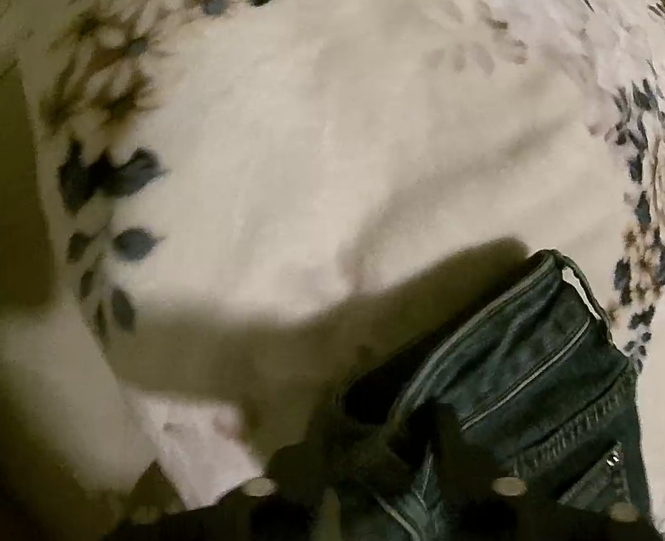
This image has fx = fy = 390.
How far does the spot at (64,206) lie from the point of view of this shot? Measure in inches.
5.6 inches
How far does the spot at (214,350) lie from the point of view of this shot? Measure in inches.
5.7 inches
How far does the spot at (462,0) lie from the point of view of this shot? Measure in inches.
6.5 inches
How far does the spot at (292,482) lie from the point of view of this shot? Measure in inches.
2.9 inches
How far does the spot at (356,93) lie from the point of view of this shot? Measure in inches.
6.1 inches
How far does the spot at (524,287) lie from the point of view of this shot? Measure in inches.
5.4 inches
